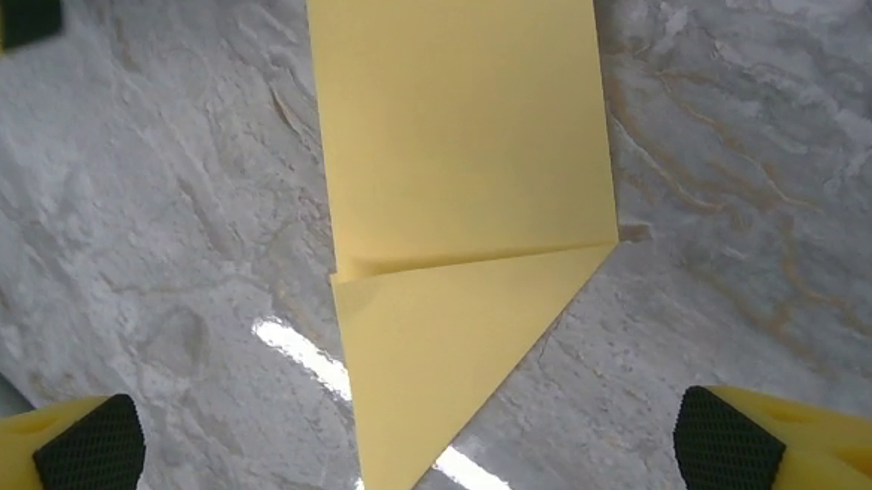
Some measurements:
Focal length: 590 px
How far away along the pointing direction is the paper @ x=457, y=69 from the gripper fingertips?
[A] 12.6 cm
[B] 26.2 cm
A
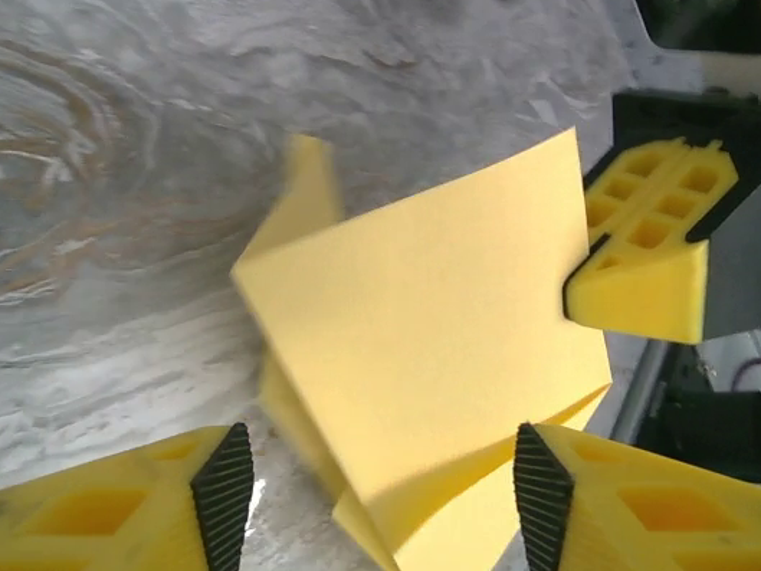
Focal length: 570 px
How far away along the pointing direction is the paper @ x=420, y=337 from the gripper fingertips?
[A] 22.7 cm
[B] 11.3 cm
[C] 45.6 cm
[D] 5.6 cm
D
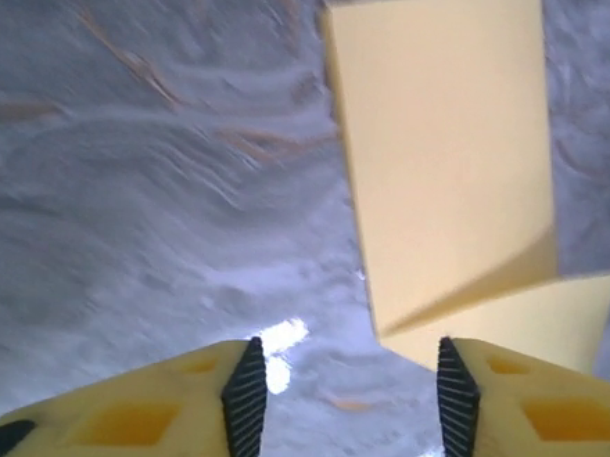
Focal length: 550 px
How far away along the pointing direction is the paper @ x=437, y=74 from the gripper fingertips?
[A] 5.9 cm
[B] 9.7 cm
B
